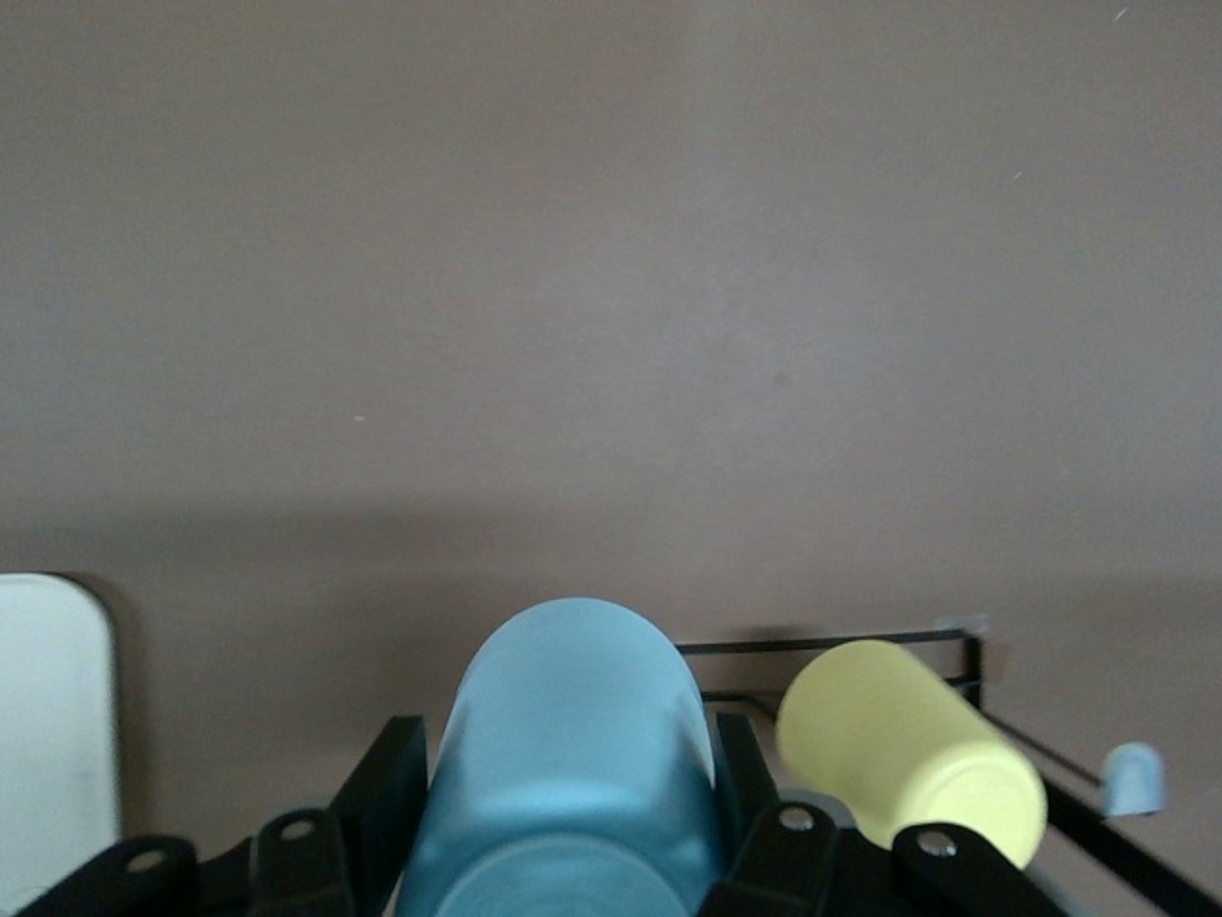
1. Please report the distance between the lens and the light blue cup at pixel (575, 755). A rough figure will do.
roughly 13 cm
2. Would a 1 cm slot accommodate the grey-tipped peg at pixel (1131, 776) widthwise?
no
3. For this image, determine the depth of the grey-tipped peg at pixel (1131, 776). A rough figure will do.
roughly 26 cm
